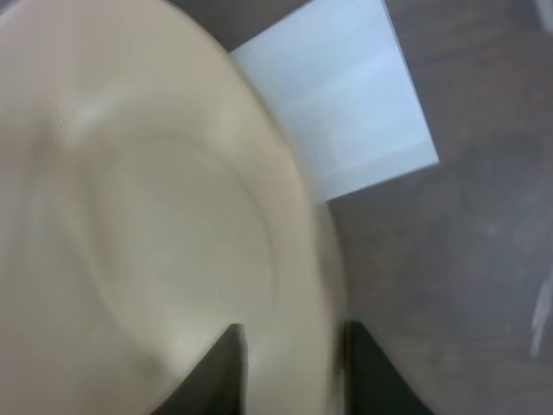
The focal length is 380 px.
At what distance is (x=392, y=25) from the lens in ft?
0.418

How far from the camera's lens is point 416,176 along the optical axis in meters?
0.129

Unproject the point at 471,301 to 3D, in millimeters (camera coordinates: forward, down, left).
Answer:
(125, 32, -67)

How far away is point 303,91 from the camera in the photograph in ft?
0.473

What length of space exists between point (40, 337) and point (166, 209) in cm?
9.6

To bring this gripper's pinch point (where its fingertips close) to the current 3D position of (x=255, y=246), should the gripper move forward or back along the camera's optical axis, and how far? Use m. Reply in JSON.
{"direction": "forward", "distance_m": 0.067}

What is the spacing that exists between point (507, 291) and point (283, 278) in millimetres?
81

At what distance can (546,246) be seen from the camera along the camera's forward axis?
114 millimetres

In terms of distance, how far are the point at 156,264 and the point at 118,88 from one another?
8.6 centimetres

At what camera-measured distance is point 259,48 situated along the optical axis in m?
0.151

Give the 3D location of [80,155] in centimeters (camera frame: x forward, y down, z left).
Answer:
(19.0, -2.6, 9.9)

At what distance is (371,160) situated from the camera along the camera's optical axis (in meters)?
0.135

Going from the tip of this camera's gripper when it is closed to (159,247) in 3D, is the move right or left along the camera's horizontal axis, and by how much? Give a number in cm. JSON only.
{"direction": "left", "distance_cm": 5.8}

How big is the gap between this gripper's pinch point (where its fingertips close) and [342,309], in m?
0.057

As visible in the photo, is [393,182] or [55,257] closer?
[393,182]

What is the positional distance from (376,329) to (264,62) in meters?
0.114

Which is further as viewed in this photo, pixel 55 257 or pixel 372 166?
pixel 55 257

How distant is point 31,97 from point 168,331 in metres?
0.131

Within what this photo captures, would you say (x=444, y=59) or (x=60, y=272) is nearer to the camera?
(x=444, y=59)

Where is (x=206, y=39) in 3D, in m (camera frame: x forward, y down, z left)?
(0.161, -0.072, 0.030)

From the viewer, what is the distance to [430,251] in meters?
0.130

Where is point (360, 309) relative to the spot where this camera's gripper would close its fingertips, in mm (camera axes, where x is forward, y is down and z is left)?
(49, 5, -30)

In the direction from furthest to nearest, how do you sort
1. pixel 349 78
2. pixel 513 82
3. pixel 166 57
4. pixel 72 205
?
1. pixel 72 205
2. pixel 166 57
3. pixel 349 78
4. pixel 513 82

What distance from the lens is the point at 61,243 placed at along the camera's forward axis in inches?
7.76

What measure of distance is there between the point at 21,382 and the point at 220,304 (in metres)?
0.111

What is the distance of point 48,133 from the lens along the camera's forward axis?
18.9 centimetres

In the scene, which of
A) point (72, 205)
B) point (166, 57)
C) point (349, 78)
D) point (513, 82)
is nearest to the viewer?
point (513, 82)
